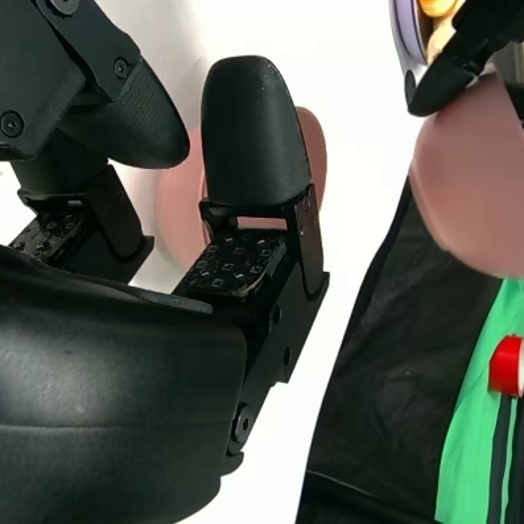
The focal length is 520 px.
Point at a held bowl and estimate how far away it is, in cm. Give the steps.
Pixel: (485, 201)
Edge pixels: (444, 108), (521, 277)
Apparent span = sqrt((521 - 444)^2 + (277 - 108)^2) = 186 px
Physical span: about 10.1 cm
Distance from the camera = focal length * physical span / apparent span = 520 * 10.1 / 186 = 28.2 cm
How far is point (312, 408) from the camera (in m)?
0.539
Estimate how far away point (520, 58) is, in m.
1.606
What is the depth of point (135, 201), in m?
0.320
